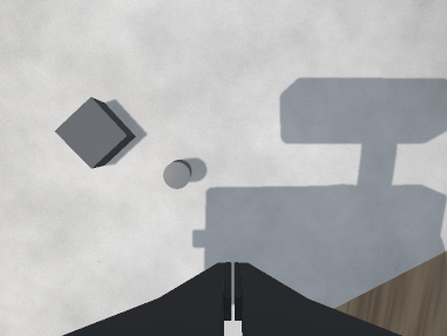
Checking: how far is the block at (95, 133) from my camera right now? 18.3 cm
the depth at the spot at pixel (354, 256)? 22.3 cm
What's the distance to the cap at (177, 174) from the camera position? 18.3 cm
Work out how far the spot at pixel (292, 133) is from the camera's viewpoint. 21.5 cm
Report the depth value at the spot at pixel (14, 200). 20.8 cm
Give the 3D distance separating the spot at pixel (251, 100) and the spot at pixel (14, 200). 15.1 cm
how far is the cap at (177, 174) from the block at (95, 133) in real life 4.6 cm
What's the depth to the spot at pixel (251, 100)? 21.3 cm
